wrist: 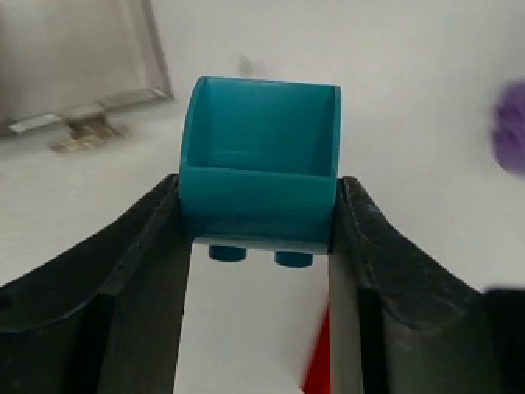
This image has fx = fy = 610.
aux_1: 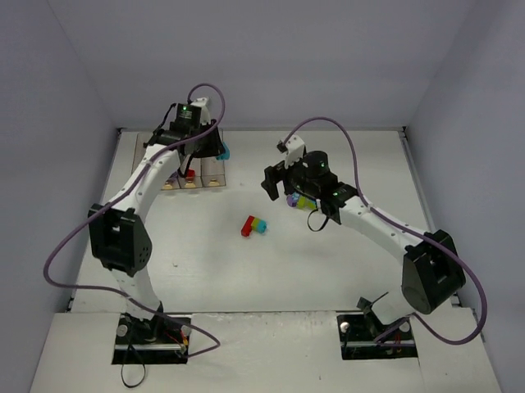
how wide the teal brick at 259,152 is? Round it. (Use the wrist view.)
Around 4 centimetres

